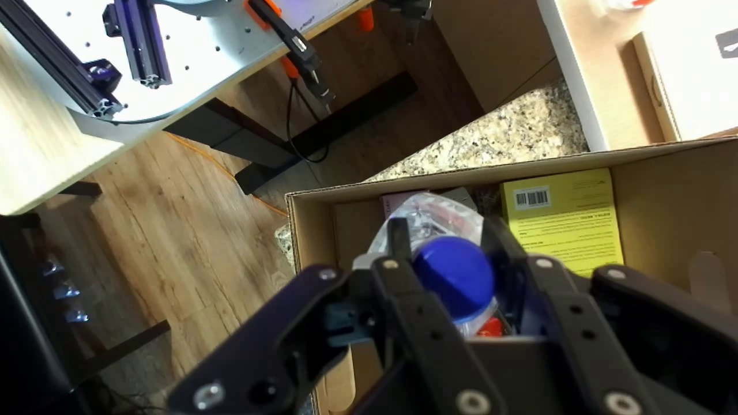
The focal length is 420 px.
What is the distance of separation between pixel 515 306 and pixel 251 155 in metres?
0.971

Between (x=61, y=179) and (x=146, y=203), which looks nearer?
(x=61, y=179)

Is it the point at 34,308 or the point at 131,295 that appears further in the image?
the point at 131,295

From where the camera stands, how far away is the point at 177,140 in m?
1.494

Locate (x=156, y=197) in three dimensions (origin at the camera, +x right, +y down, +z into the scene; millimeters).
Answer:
(-761, -39, 1496)

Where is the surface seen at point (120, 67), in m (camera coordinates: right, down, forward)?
(-0.279, -0.157, 0.470)

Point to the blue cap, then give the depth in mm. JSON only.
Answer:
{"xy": [453, 278], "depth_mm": 143}

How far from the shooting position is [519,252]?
0.137 meters

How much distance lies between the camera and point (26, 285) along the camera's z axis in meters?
1.024

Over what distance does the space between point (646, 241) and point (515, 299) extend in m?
0.463

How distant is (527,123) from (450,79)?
0.910 metres

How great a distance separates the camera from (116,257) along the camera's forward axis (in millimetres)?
1498

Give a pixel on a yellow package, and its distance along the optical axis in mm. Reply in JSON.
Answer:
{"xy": [562, 219], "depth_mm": 556}

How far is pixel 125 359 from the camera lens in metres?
1.499

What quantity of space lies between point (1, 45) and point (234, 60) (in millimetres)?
268

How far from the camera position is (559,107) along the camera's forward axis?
1.977ft

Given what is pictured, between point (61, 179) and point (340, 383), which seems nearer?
point (340, 383)

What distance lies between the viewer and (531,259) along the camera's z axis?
0.131m

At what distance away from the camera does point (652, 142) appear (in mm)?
600
